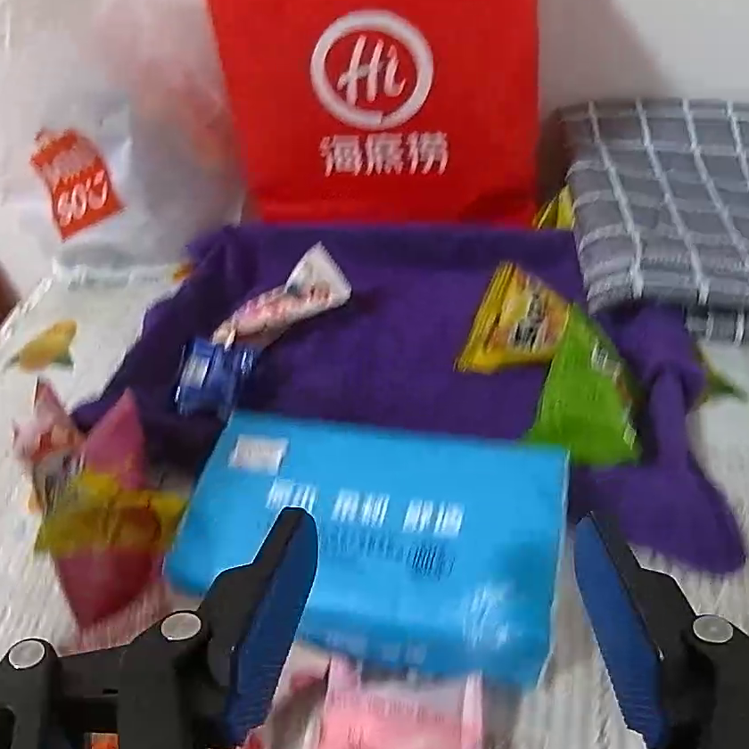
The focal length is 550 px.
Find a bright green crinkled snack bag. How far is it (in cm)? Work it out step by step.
Pixel: (589, 398)
Edges: (547, 375), (636, 406)
Size in pixels = √((636 − 547)² + (406 − 375)²) = 94 px
Real size ≈ 4.5 cm
Depth = focal length × real size / size in pixels = 550 × 4.5 / 94 = 26.3 cm
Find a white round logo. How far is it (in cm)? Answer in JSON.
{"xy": [371, 52], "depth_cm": 31.7}
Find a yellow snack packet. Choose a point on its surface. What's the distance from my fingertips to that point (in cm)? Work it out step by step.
Where the fingertips would meet: pixel (449, 531), depth ≈ 12.9 cm
Yellow snack packet: pixel (520, 322), depth ≈ 30.6 cm
Forward = object depth − fingertip depth = 30.6 − 12.9 = 17.7 cm
Right of the fingertips ≈ 4.1 cm
Down from the fingertips ≈ -6.8 cm
Total distance = √(forward² + right² + down²) = √(17.7² + 4.1² + (-6.8)²) = 19.4 cm
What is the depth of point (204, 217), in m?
0.418
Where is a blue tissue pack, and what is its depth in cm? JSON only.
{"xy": [440, 535], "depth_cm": 19.4}
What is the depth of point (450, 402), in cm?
31.6
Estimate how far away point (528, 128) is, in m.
0.349
